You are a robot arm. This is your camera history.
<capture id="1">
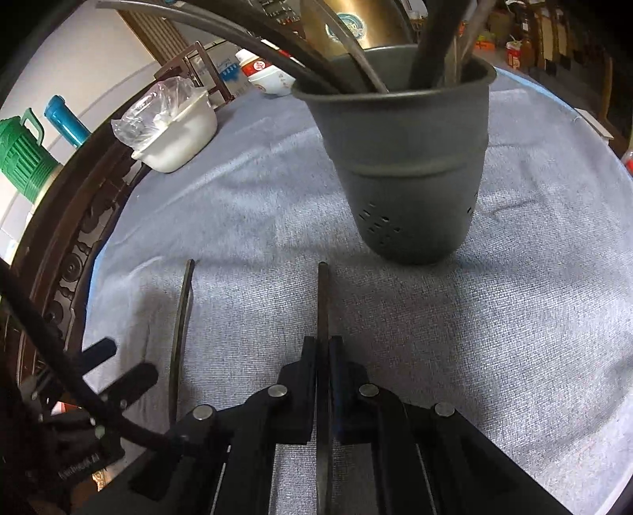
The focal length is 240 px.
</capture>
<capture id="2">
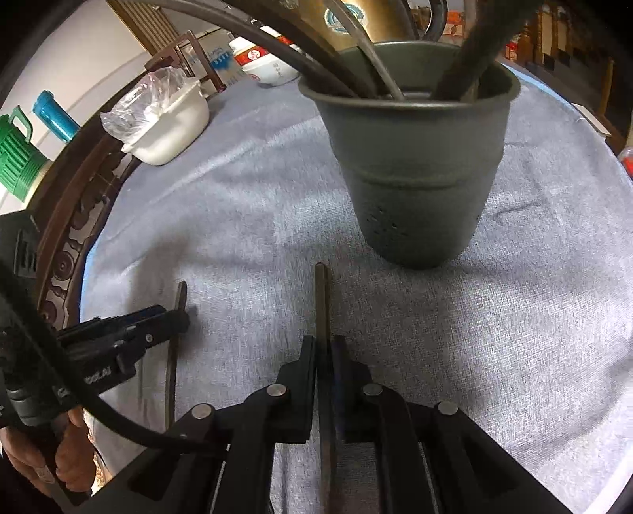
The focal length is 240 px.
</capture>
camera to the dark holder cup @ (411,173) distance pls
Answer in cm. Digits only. 6.7
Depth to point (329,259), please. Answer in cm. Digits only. 14.6
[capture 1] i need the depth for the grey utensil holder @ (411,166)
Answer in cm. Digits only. 7.1
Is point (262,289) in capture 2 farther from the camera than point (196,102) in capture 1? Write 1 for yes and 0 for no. 0
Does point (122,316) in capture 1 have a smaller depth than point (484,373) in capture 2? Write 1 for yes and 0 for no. 0
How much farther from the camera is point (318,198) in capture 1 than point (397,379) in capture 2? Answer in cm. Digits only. 6.8
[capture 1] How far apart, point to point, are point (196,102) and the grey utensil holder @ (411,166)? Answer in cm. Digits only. 39.0
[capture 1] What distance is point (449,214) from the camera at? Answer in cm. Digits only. 9.3
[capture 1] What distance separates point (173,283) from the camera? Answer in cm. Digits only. 19.9
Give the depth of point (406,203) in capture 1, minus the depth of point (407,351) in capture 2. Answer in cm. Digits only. -2.5
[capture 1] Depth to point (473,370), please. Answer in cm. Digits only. 9.5
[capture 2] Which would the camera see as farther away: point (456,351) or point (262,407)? point (456,351)
